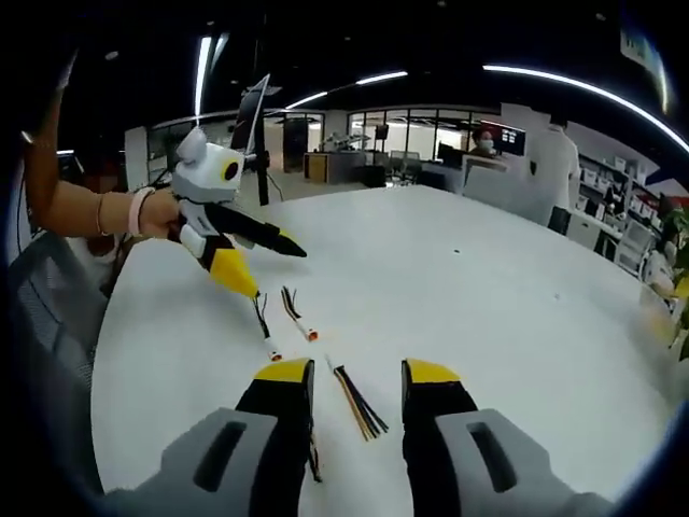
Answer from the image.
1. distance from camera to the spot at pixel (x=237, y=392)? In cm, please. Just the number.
14.9
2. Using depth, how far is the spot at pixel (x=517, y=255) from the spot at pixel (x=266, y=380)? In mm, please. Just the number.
503
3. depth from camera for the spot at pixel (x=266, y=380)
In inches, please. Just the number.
3.2
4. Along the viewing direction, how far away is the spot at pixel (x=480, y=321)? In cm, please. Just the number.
23.2
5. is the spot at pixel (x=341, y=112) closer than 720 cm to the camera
yes
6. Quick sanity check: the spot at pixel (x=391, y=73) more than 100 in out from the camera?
yes
